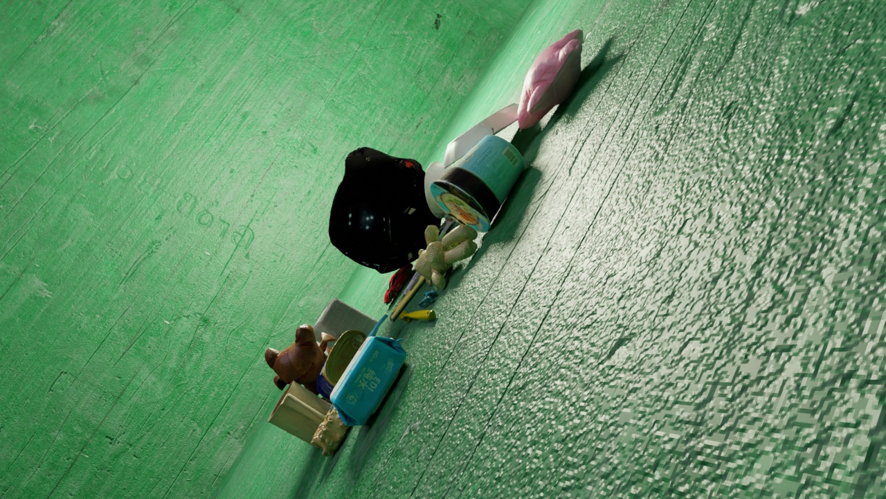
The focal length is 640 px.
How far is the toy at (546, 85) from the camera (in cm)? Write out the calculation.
Edge pixels: (578, 29), (523, 128)
Physical size ≈ 18.3 cm
Size in the image = √((578 - 523)² + (128 - 29)²) = 113 px
Distance = focal length × physical size / size in the image = 640 × 18.3 / 113 = 103.6 cm
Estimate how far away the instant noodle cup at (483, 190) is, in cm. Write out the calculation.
Edge pixels: (499, 136), (452, 219)
Physical size ≈ 14.4 cm
Size in the image = √((499 - 452)² + (219 - 136)²) = 95 px
Distance = focal length × physical size / size in the image = 640 × 14.4 / 95 = 97.0 cm
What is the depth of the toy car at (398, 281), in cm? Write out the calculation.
Edge pixels: (411, 265), (384, 303)
Physical size ≈ 10.4 cm
Size in the image = √((411 - 384)² + (303 - 265)²) = 47 px
Distance = focal length × physical size / size in the image = 640 × 10.4 / 47 = 141.6 cm
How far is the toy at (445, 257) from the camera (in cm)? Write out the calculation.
Edge pixels: (473, 229), (426, 282)
Physical size ≈ 11.1 cm
Size in the image = √((473 - 426)² + (282 - 229)²) = 71 px
Distance = focal length × physical size / size in the image = 640 × 11.1 / 71 = 100.1 cm
